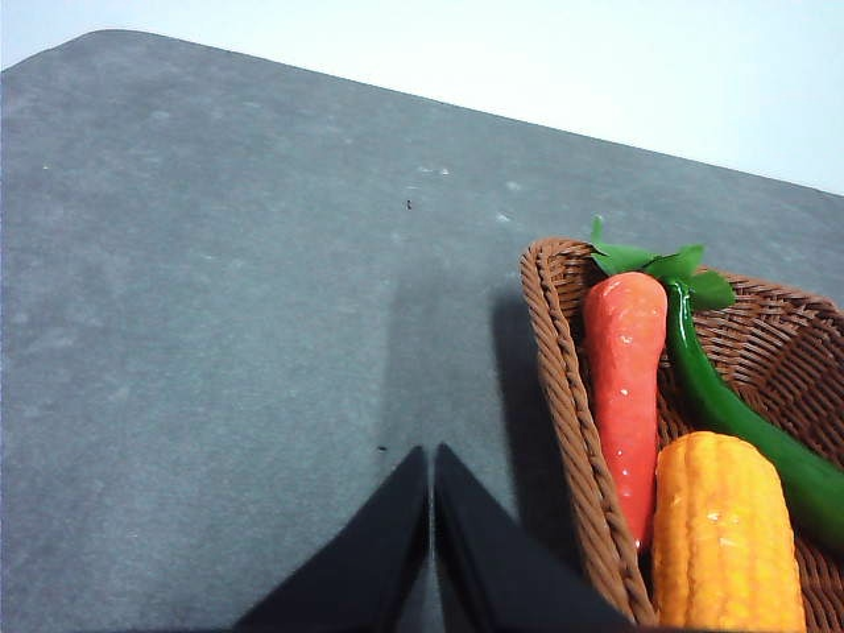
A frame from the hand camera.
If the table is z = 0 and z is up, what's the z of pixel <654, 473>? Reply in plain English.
Its height is 3.7 centimetres.

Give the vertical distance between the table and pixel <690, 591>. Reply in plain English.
It's 4.8 centimetres up.

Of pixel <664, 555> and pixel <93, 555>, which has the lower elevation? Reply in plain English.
It's pixel <93, 555>.

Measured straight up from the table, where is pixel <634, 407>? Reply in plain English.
Its height is 4.5 centimetres.

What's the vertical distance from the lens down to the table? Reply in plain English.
It's 20.9 centimetres up.

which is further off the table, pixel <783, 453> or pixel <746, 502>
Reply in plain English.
Pixel <746, 502> is higher.

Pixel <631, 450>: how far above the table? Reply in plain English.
It's 4.0 centimetres up.

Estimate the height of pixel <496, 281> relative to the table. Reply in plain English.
Its height is 0.0 centimetres.

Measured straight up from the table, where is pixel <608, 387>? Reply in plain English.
Its height is 4.4 centimetres.

